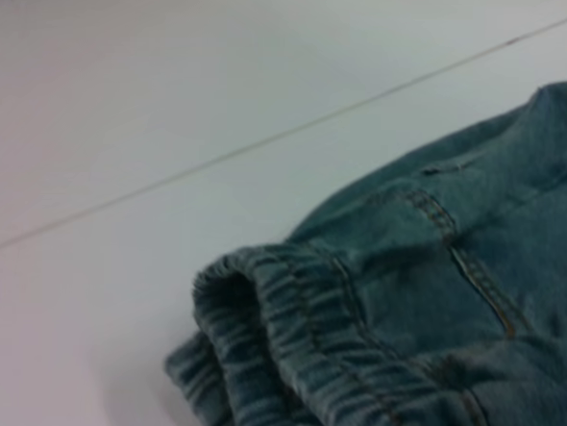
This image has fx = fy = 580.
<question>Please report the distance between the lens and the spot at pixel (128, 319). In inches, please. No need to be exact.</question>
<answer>12 inches.</answer>
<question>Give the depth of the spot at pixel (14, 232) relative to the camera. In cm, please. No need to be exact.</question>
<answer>36 centimetres.</answer>
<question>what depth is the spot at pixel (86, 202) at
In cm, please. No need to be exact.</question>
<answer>38 centimetres.</answer>
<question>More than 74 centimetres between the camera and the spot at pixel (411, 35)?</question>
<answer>Nope.</answer>
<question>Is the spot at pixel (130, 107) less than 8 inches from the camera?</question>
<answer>Nope.</answer>
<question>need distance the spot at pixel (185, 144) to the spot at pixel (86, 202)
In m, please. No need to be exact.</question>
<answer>0.09 metres.</answer>
